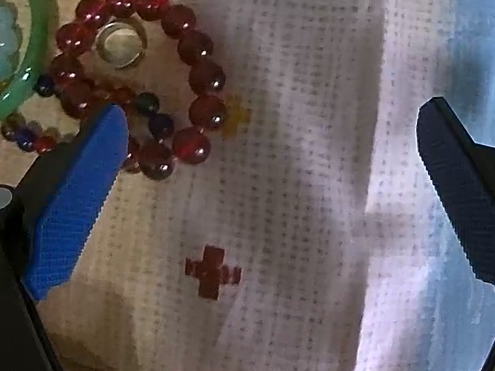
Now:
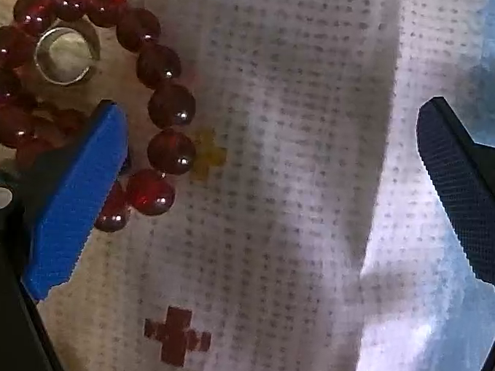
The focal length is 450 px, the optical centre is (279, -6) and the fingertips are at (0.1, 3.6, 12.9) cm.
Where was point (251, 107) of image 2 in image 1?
[270, 76]
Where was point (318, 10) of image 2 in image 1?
out of view
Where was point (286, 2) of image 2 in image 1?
out of view
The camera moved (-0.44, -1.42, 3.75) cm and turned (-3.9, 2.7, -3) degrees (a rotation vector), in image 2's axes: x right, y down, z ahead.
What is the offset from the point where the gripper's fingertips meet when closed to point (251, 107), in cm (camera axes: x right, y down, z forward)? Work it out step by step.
In image 1: (270, 76)
Lens distortion: small
Corrected for the turn = (270, 76) rotated by (3.9, -2.7, 3) degrees = (245, 44)
Parallax in y = 44 - 107 = -63 px
Pixels from centre = 44 - (-6) = 50 px
Depth = (focal length * move down - pixels from centre * move ahead) / parallax = (450 * (-1.42) - 50 * 3.75) / (-63) = (-639 - 187.5) / (-63) = -826.5 / (-63) = 13.1 cm
Right of the camera = (x - centre x) * depth / focal length = (251 - 279) * 13.1 / 450 = -0.8 cm
Down from the camera = (y - centre y) * depth / focal length = (107 - (-6)) * 13.1 / 450 = 3.3 cm
Offset = (right, down, depth) - fingertips = (-0.8, 3.3, 13.1) - (0.1, 3.6, 12.9) = (-0.9, -0.3, 0.2) cm
Would the fingertips close on that exact spot? yes
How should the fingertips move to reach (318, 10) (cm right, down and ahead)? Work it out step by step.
In image 1: out of view, so can't triangulate
Estimated depth: about 13.5 cm
Right of the camera = (x - centre x) * depth / focal length = (318 - 279) * 13.5 / 450 = 1.2 cm
Down from the camera = (y - centre y) * depth / focal length = (10 - (-6)) * 13.5 / 450 = 0.5 cm
Offset = (right, down, depth) - fingertips = (1.2, 0.5, 13.5) - (0.1, 3.6, 12.9) = (1.1, -3.1, 0.6) cm
Would the fingertips close on that exact spot? no
